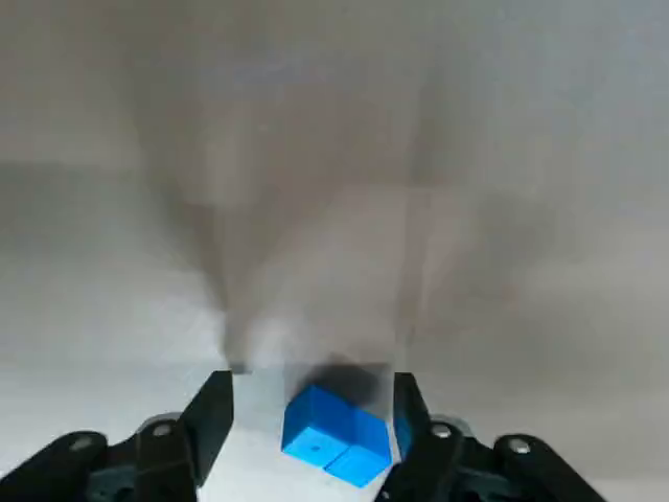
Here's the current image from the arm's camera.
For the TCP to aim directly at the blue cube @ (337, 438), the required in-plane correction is 0.009 m to the right and 0.014 m down.
